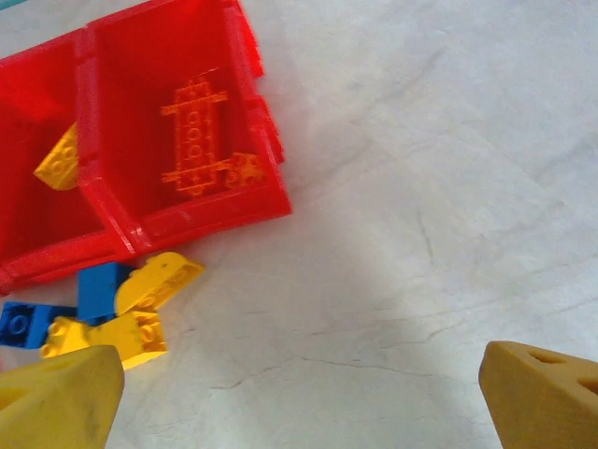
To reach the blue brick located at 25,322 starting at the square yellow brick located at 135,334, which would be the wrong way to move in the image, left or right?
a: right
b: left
a: right
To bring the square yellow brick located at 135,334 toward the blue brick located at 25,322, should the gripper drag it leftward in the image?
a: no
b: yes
b: yes
